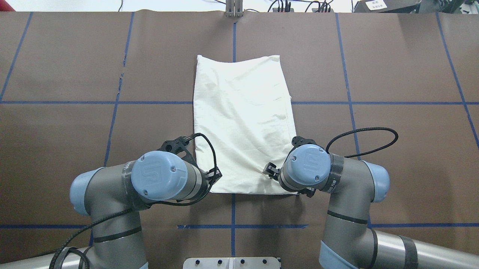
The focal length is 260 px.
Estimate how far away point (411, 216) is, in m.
0.78
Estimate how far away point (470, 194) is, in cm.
79.7
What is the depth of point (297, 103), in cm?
89.8
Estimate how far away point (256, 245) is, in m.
0.74
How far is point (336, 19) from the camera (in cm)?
103.1
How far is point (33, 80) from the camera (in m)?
0.92
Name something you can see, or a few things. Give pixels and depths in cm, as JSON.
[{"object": "black cables on back desk", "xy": [281, 4], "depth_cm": 113.8}]
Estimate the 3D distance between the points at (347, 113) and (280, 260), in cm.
52.1
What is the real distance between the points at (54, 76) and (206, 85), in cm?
54.6
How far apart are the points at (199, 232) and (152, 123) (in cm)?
38.3
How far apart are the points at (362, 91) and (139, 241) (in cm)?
84.1
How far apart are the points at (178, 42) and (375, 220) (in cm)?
89.5
